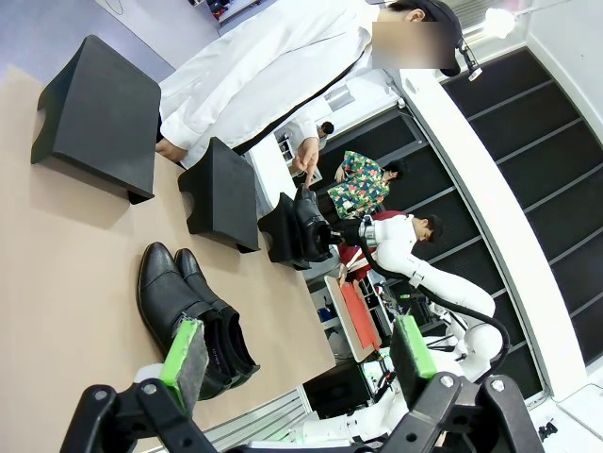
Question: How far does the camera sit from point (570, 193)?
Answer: The depth is 362.1 cm.

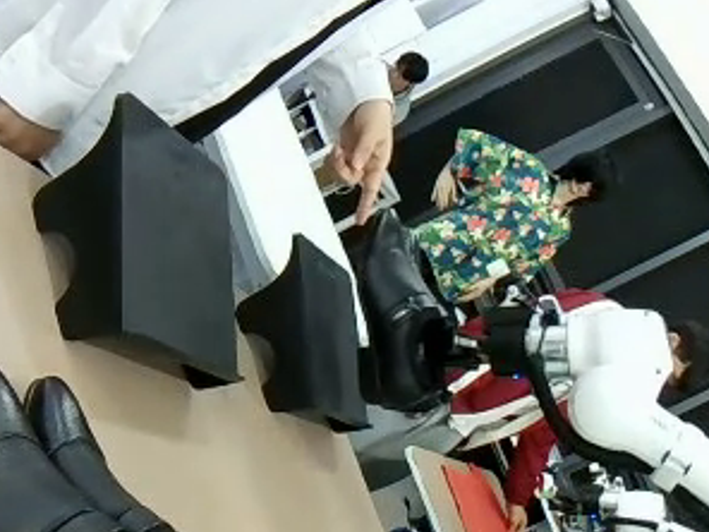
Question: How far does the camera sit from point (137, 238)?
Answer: The depth is 76.3 cm.

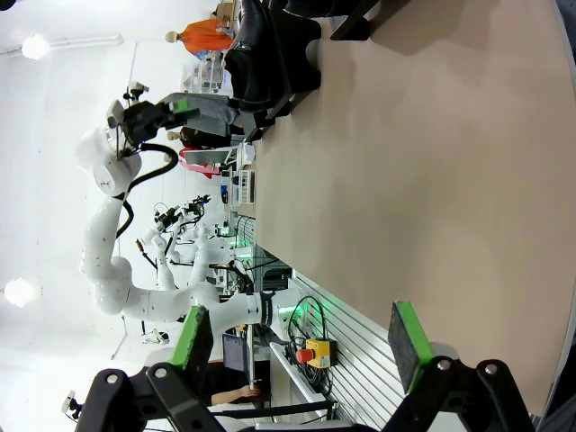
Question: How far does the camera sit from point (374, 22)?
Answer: The depth is 39.5 cm.

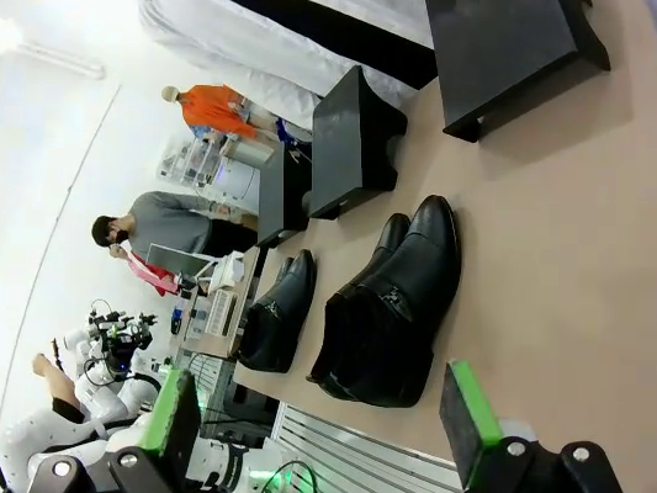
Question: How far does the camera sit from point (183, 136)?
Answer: The depth is 543.9 cm.

